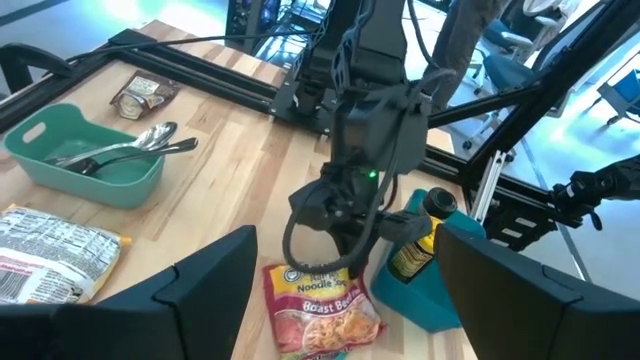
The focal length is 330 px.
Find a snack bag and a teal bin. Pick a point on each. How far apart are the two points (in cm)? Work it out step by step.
Snack bag: at (323, 315), depth ≈ 35.3 cm
Teal bin: at (56, 134), depth ≈ 41.9 cm
Difference in the image plane ≈ 40.7 cm
Depth difference = 41.9 − 35.3 = 6.6 cm
Total distance = √(difference in the image plane² + depth difference²) = √(40.7² + 6.6²) = 41.2 cm
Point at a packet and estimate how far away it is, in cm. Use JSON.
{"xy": [150, 90], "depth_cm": 56.7}
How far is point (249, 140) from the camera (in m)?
0.564
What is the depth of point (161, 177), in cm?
45.8
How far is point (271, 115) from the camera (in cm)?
60.1
